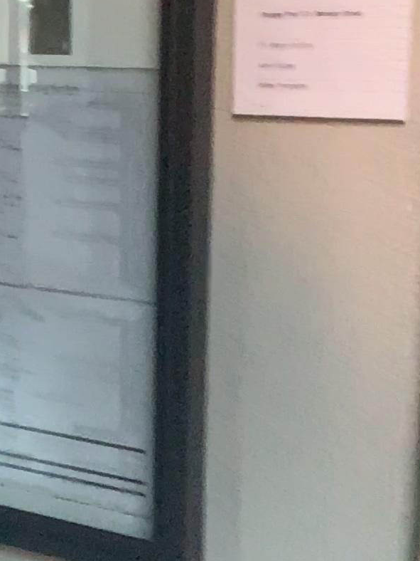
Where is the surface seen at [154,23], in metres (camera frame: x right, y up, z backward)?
(-0.07, 0.32, -1.40)

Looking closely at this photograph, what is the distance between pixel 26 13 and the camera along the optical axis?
1489 millimetres

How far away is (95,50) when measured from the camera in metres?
1.46

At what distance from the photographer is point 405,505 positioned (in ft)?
4.66

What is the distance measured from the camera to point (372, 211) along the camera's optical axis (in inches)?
53.9

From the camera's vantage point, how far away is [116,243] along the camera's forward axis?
1502 millimetres

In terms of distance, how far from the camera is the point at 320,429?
1451 millimetres

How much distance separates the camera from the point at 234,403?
1.48m

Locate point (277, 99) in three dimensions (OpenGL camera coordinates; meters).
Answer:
(0.08, 0.22, -1.38)

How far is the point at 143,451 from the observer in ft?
5.06

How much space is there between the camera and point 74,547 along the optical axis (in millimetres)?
1569
